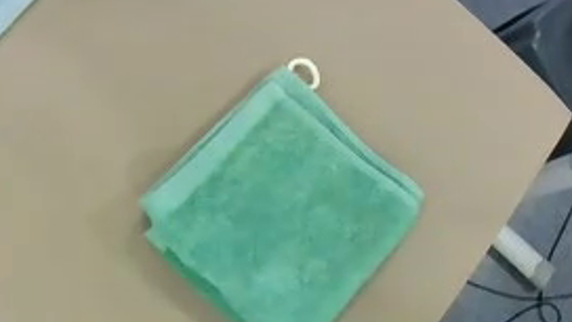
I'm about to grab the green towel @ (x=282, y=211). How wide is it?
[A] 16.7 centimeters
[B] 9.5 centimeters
A

